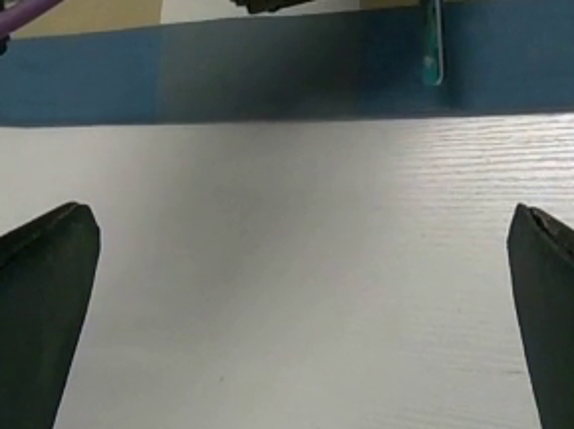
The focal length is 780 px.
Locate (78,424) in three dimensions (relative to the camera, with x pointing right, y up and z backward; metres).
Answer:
(-0.132, -0.132, -0.518)

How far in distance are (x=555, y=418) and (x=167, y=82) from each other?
41.9 centimetres

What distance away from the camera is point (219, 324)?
1.561 ft

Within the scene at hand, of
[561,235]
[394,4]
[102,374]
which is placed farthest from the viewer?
[102,374]

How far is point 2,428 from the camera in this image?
114 mm

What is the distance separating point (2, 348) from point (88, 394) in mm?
423

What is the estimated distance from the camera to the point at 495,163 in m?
0.405

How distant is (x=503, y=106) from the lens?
403 mm

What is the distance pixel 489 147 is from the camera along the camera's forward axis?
0.407 m

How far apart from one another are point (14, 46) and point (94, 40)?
2.94 inches

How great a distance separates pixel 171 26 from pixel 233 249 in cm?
15.4

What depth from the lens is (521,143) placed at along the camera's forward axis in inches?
15.72

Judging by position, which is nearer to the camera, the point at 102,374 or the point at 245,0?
the point at 245,0

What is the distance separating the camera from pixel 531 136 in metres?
0.397

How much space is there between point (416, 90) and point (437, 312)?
122mm

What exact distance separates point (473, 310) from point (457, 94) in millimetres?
116

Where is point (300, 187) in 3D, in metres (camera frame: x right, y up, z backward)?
(0.008, 0.016, -0.457)

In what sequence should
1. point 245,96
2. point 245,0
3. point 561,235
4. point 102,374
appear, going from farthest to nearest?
point 102,374, point 245,96, point 245,0, point 561,235

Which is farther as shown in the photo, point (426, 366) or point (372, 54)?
point (372, 54)

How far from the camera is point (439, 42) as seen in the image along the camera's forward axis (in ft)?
1.285

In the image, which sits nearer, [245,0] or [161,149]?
[245,0]

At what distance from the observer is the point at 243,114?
478 millimetres

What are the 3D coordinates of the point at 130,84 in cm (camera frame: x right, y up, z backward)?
(-10.4, 8.7, -52.0)
